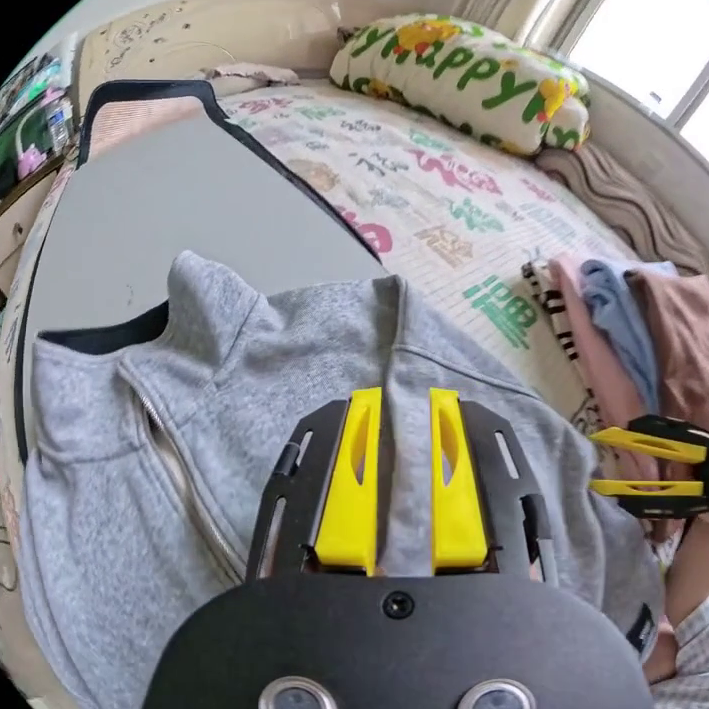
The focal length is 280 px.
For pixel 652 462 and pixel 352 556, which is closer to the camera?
pixel 352 556

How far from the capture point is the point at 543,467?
7.75 inches

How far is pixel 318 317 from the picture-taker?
0.24 m

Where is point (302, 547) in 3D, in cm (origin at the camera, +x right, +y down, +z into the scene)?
(-1.5, 4.7, 6.0)

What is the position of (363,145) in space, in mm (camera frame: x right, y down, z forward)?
(0, -479, 553)

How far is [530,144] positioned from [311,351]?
111.6cm

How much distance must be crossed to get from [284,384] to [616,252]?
96.8 cm

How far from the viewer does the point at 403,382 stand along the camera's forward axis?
0.727 ft

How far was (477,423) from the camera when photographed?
0.301 ft

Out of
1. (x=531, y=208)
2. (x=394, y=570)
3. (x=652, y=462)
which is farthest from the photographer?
(x=531, y=208)

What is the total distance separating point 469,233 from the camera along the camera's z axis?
40.2 cm

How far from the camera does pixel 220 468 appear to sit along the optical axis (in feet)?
0.59

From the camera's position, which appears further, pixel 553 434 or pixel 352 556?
pixel 553 434

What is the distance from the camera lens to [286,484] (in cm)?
7.8

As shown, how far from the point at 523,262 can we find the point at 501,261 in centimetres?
5.1

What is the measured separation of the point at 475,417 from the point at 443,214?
16.68 inches

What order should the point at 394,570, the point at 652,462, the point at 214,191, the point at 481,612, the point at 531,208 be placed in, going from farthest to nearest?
the point at 531,208, the point at 214,191, the point at 652,462, the point at 394,570, the point at 481,612

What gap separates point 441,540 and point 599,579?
0.26 meters

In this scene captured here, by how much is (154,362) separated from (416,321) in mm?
228

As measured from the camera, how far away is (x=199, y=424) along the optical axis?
19.5 centimetres

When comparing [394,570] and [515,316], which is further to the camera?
[515,316]

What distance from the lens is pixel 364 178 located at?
0.45 m

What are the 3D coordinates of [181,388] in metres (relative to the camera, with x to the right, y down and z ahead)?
(-0.139, 0.023, 0.203)
